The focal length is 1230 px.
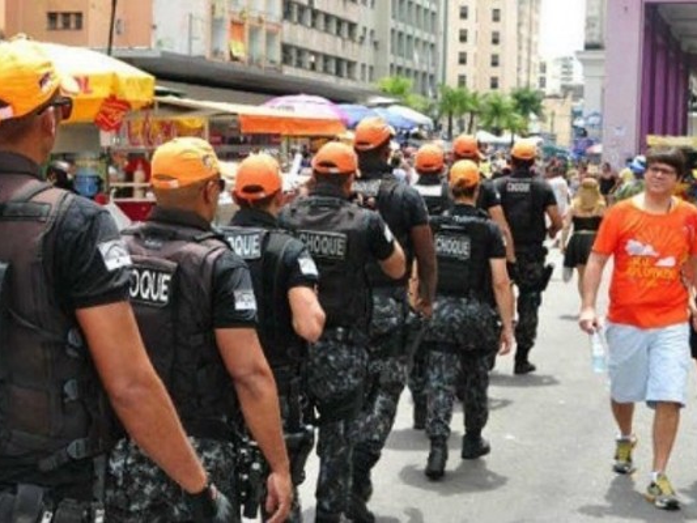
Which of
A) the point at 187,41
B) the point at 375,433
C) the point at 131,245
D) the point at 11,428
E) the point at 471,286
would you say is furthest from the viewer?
the point at 187,41

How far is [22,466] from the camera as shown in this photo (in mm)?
2832

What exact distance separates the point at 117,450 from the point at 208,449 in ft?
0.96

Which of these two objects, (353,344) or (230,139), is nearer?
(353,344)

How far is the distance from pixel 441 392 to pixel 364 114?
20658mm

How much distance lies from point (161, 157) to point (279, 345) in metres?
1.03

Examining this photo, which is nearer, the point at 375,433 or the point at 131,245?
the point at 131,245

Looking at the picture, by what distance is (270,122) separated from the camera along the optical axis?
20016 millimetres

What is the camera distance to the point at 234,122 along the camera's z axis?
22024mm

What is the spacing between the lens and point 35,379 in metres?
2.82

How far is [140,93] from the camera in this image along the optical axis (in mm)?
11956

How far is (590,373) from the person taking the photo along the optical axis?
10.7 meters

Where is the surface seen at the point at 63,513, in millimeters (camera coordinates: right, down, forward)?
(-665, 588, 2890)

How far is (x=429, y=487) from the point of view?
7.08m

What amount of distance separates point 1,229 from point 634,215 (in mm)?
4561

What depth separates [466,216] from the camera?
300 inches

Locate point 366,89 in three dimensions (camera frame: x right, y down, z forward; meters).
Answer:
(1.13, -10.59, 75.62)

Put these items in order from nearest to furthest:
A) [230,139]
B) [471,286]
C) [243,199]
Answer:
[243,199] → [471,286] → [230,139]

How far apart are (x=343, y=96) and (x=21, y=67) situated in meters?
68.0

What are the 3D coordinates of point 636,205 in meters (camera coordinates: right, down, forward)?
(1.60, -0.31, 6.78)

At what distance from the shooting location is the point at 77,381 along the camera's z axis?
2.88m

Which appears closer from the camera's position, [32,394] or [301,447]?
[32,394]

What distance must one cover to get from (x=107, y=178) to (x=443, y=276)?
904 cm
